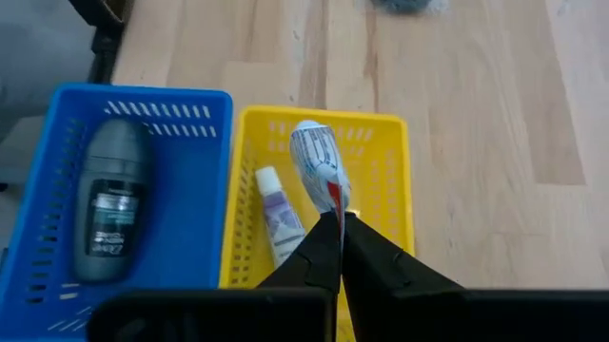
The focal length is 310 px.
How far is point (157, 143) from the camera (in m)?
0.244
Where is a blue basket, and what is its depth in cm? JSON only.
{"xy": [206, 171], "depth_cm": 24.3}
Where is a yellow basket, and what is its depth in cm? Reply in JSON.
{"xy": [395, 205], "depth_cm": 20.6}
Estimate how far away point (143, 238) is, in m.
0.223
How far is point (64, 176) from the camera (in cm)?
19.3
